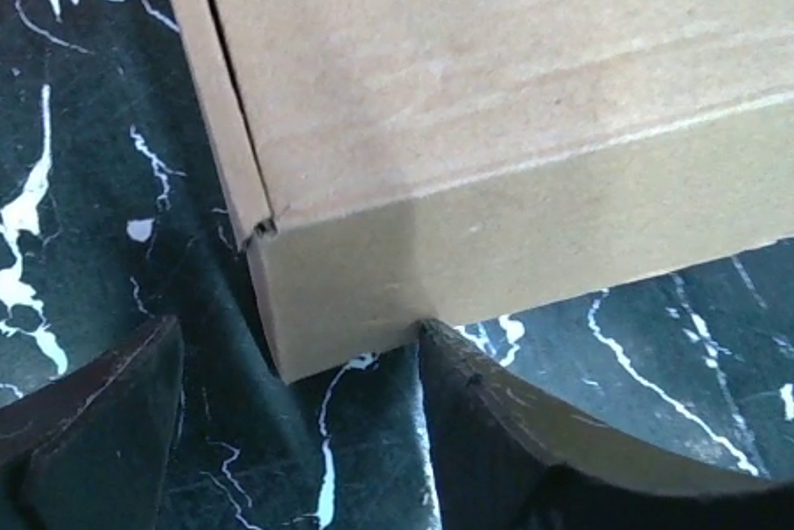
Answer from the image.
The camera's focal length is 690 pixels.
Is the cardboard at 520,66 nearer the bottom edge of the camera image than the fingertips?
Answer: no
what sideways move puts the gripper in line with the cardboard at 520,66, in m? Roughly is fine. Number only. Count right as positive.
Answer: 0.04
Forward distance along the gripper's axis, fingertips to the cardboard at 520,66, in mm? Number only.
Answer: 14
